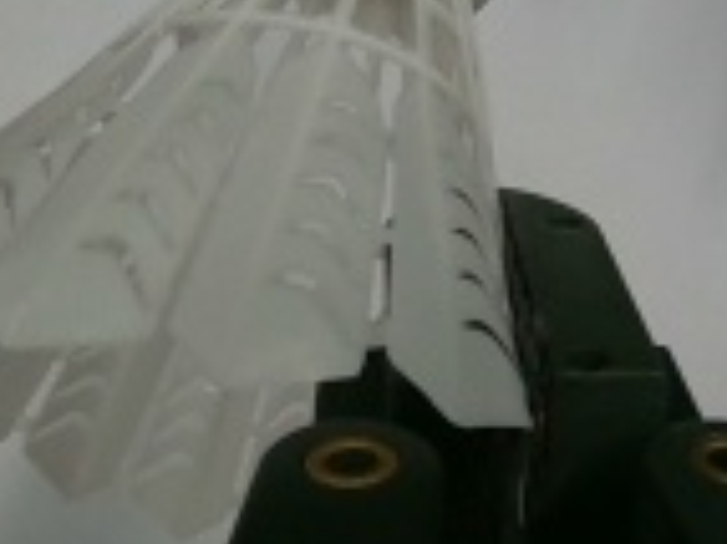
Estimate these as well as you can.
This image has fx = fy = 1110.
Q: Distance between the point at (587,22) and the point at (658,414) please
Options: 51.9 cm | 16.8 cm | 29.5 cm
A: 29.5 cm
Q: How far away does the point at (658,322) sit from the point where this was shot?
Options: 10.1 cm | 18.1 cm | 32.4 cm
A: 32.4 cm
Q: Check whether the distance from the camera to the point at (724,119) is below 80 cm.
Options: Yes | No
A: Yes
